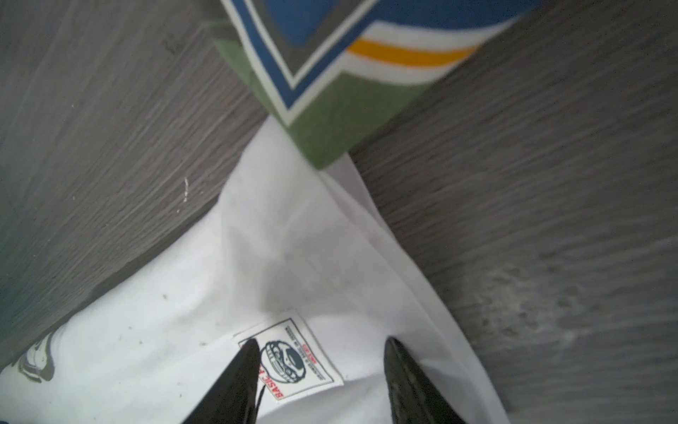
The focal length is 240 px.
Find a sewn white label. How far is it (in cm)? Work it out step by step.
Pixel: (297, 373)
Endpoints: (264, 322), (310, 394)
Size in the image = sqrt((310 - 264)^2 + (394 - 322)^2) = 85 px
Physical size: about 3.8 cm
Depth = focal length * physical size / size in the image = 240 * 3.8 / 85 = 10.7 cm
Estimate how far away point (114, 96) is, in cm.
12.4
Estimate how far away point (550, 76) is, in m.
0.06
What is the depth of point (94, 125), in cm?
13.4
